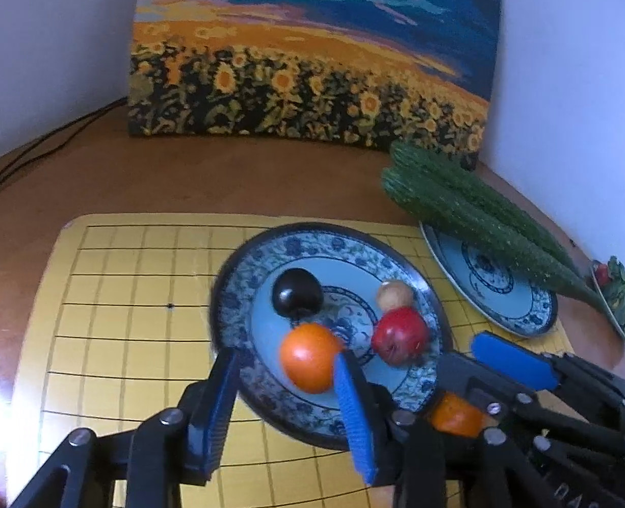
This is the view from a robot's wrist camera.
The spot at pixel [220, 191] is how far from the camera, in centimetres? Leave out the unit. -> 24.8
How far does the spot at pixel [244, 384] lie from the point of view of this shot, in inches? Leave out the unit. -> 5.3
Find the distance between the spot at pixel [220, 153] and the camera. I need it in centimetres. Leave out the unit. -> 28.8
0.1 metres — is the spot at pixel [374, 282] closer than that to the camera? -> No
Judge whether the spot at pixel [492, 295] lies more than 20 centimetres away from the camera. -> Yes
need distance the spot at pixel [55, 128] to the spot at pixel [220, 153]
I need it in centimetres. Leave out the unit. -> 22.4
